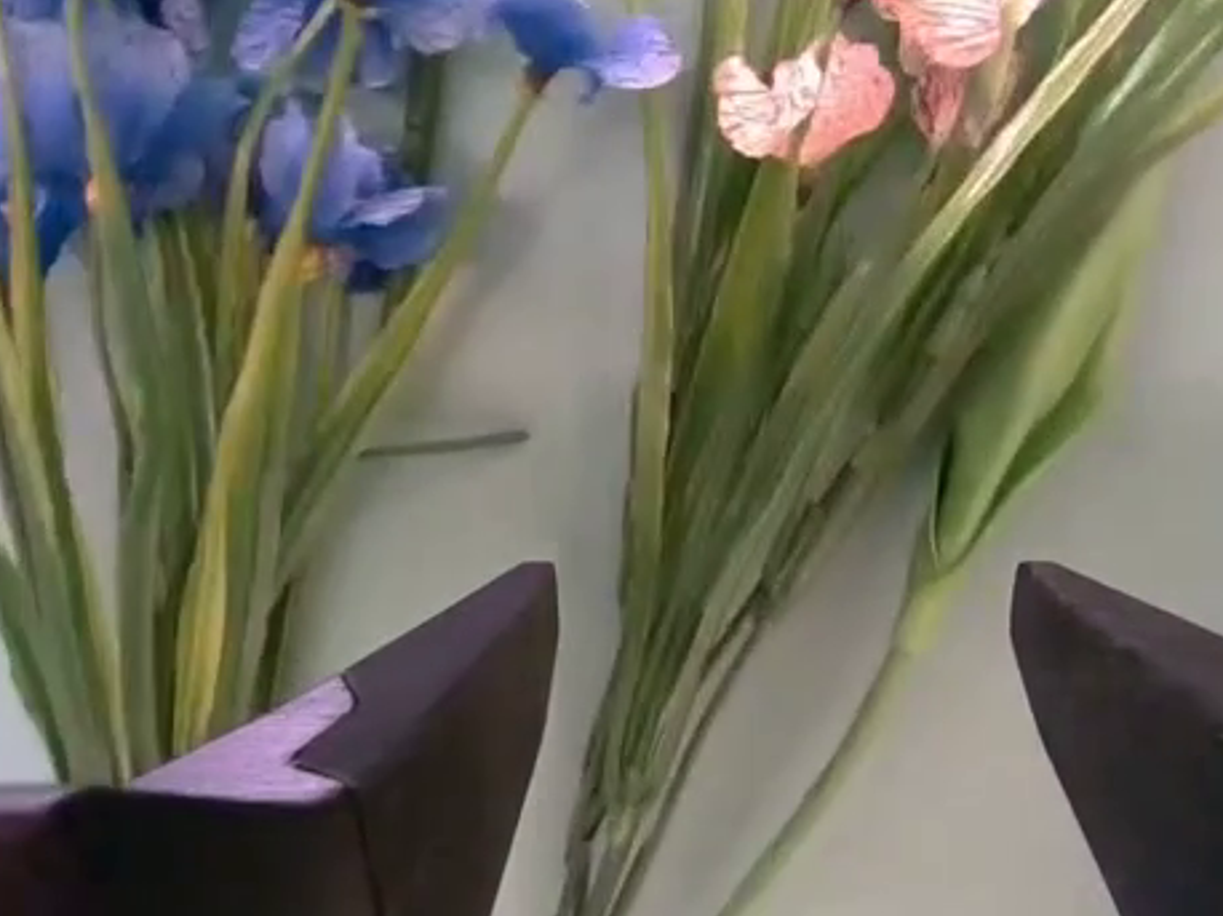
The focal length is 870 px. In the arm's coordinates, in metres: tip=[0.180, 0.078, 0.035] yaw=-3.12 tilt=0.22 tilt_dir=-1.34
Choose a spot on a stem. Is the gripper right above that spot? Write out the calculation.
Stem: pixel (933, 591)
Where the gripper would land: (799, 541)
Error right in the image ≈ 0.023 m
Error up in the image ≈ -0.008 m
Image right, in the arm's axes = (cos(yaw), sin(yaw)) = (cos(-3.12), sin(-3.12)) = (-1.000, -0.022)
Image up, in the arm's axes = (-sin(yaw), cos(yaw)) = (0.022, -1.000)
Move = error right · image right + error up · image up = 0.023 · (-1.000, -0.022) + (-0.008) · (0.022, -1.000) = (-0.023, 0.007) m
Target = tip + move = (0.180, 0.078) + (-0.023, 0.007) = (0.157, 0.085) m
Length of the move = √((-0.023)² + 0.007²) = 0.024 m
Lined up (within 0.02 m)? 0.024 ≥ 0.02, so no
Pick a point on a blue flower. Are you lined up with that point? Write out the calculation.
Blue flower: pixel (383, 217)
Where the gripper would land: (799, 541)
Error right in the image ≈ -0.067 m
Error up in the image ≈ 0.052 m
Image right, in the arm's axes = (cos(yaw), sin(yaw)) = (cos(-3.12), sin(-3.12)) = (-1.000, -0.022)
Image up, in the arm's axes = (-sin(yaw), cos(yaw)) = (0.022, -1.000)
Move = error right · image right + error up · image up = -0.067 · (-1.000, -0.022) + 0.052 · (0.022, -1.000) = (0.068, -0.051) m
Target = tip + move = (0.180, 0.078) + (0.068, -0.051) = (0.248, 0.027) m
Length of the move = √(0.068² + (-0.051)²) = 0.085 m
Lined up (within 0.02 m)? 0.085 ≥ 0.02, so no
